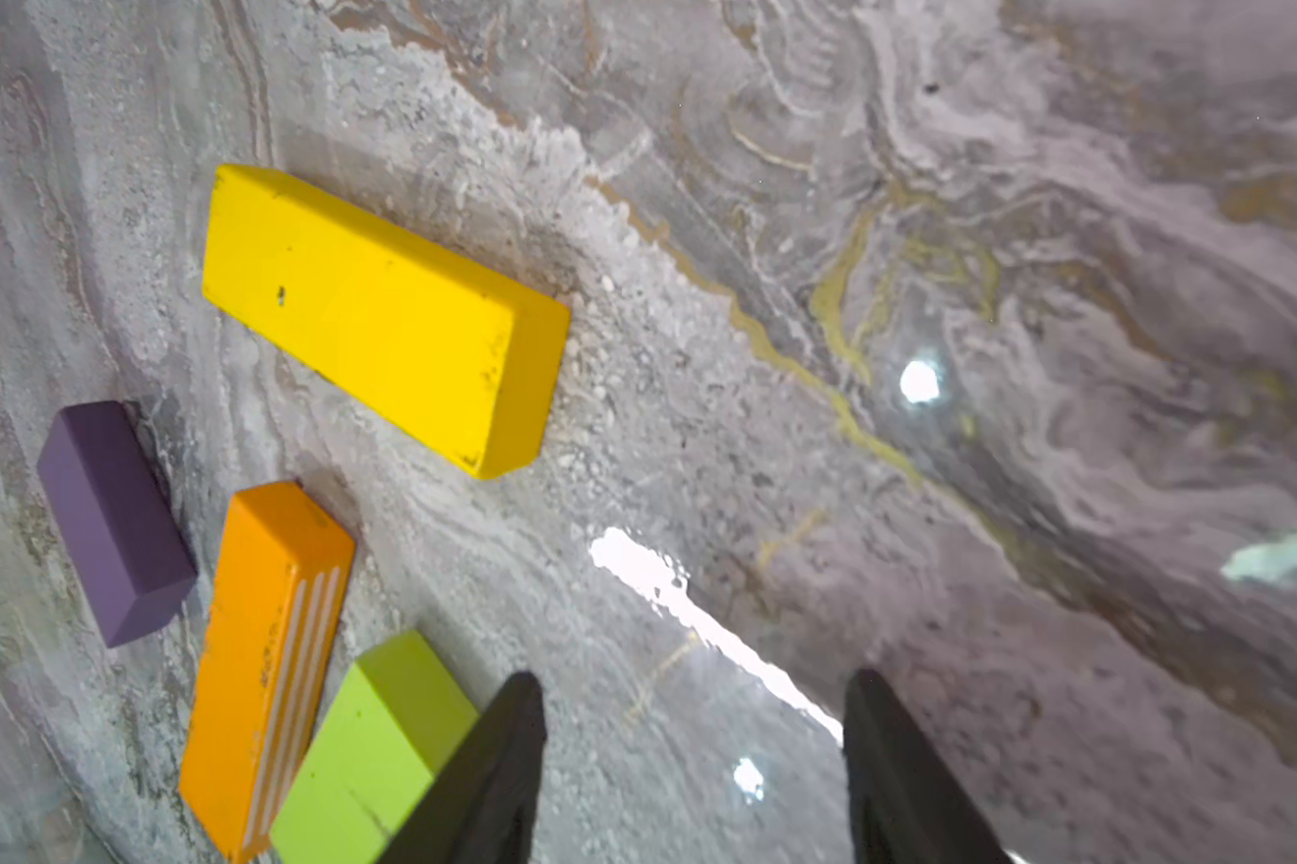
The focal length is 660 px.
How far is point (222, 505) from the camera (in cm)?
18.3
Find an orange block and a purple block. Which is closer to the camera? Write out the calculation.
Orange block: pixel (287, 552), depth: about 14.5 cm
Purple block: pixel (110, 515), depth: about 18.6 cm
Comparison: 14.5 < 18.6
Closer: orange block
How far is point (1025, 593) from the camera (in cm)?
8.8
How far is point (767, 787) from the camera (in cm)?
10.8
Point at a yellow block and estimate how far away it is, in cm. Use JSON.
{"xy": [439, 339], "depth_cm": 11.5}
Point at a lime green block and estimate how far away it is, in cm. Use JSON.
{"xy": [400, 716], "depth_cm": 13.0}
